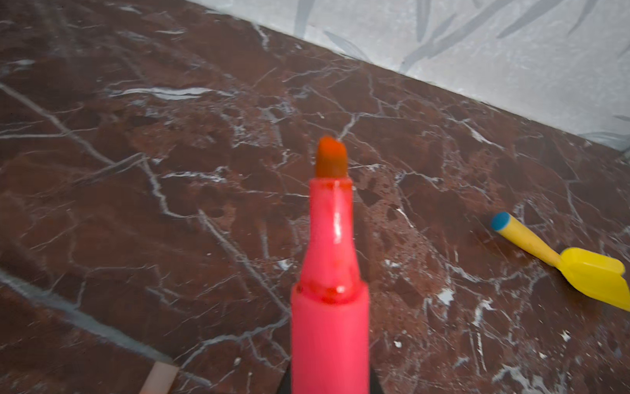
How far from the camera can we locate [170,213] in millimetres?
244

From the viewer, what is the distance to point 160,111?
299mm

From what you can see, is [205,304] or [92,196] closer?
[205,304]

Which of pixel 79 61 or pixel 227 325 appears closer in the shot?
pixel 227 325

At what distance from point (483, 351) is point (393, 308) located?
101 millimetres

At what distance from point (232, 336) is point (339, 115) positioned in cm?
28.5

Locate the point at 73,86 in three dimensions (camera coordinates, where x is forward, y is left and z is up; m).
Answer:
(0.289, 0.246, 0.105)

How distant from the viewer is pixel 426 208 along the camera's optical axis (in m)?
0.323

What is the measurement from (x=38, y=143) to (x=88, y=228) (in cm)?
9.5

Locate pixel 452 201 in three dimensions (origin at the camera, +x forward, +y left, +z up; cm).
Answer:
(34.2, -18.7, -0.5)

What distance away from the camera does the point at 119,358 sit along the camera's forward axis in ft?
0.601

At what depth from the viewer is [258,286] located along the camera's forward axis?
228mm

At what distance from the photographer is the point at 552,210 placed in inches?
15.23

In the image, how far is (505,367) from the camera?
0.242 m

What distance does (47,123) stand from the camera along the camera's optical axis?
261 mm

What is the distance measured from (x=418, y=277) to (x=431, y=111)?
286mm

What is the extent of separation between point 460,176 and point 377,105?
0.522ft

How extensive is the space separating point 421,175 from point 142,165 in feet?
1.062

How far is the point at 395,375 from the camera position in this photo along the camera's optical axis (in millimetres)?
216

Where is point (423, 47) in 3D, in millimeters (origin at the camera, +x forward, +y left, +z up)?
(475, -200, 255)

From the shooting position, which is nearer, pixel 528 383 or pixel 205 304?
pixel 205 304

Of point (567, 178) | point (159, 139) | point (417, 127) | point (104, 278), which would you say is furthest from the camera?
point (567, 178)

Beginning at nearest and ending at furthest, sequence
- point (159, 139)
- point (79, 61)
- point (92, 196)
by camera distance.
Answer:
point (92, 196) → point (159, 139) → point (79, 61)
